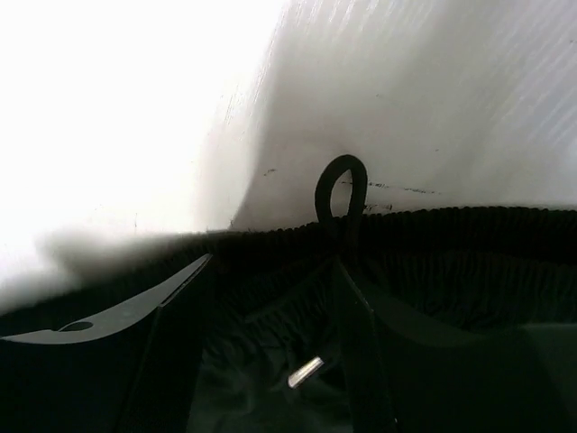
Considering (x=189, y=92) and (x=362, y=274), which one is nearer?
(x=189, y=92)

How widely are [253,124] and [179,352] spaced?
73 mm

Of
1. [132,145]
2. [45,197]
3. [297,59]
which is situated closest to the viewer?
[297,59]

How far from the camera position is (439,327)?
0.076 m

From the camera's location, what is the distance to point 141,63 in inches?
4.21

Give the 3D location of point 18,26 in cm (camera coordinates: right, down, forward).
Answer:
(-8.1, -5.9, 10.5)

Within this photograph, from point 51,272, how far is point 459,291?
19.4cm

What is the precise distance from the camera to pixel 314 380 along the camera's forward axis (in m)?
0.157

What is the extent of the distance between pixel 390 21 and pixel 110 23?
0.258 feet

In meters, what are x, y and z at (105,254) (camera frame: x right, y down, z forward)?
(-0.086, 0.015, 0.165)

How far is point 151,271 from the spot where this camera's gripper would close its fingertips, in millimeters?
59

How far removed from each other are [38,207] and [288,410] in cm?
14.8

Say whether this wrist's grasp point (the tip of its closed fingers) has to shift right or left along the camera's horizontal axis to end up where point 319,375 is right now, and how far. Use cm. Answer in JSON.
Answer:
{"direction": "right", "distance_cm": 2.0}

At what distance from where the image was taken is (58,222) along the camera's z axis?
6.23 inches

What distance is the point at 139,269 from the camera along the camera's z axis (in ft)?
0.542

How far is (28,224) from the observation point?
0.533 ft

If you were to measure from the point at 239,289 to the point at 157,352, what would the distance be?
0.062 m

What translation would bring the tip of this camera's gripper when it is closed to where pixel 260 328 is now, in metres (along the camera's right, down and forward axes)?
(-0.006, 0.029, 0.000)

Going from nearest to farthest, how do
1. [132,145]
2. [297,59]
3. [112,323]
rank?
[112,323] < [297,59] < [132,145]

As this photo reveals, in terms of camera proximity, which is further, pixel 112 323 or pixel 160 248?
pixel 160 248

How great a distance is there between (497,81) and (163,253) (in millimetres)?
138

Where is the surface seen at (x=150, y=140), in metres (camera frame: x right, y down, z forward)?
(-0.049, -0.029, 0.124)

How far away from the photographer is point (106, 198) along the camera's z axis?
144 millimetres

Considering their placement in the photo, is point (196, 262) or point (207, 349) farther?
point (207, 349)

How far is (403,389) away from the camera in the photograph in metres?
0.060

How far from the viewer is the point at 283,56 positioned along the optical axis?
0.100m

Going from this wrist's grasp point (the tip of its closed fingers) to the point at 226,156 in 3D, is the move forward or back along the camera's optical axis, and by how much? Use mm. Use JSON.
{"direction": "back", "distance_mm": 27}
